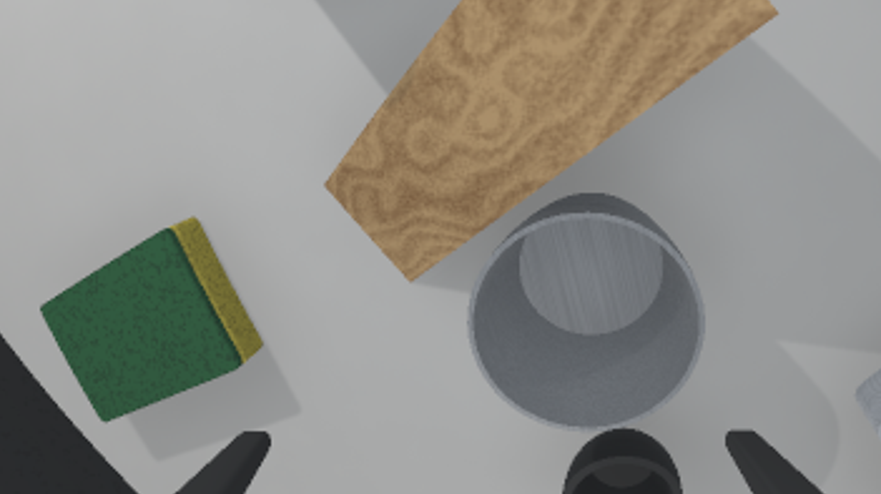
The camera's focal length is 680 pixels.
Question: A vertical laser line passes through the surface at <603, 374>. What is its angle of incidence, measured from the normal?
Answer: Approximately 83°

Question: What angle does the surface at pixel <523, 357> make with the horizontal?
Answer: Approximately 84°

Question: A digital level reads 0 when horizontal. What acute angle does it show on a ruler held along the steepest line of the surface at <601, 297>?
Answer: Approximately 0°

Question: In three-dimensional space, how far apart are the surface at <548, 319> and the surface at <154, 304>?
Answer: Approximately 182 mm

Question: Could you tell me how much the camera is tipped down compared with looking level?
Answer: Approximately 69°

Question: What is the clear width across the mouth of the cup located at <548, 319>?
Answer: Approximately 74 mm

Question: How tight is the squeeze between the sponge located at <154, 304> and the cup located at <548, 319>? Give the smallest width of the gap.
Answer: Approximately 125 mm

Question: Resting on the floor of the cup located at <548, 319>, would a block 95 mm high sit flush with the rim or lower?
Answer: No

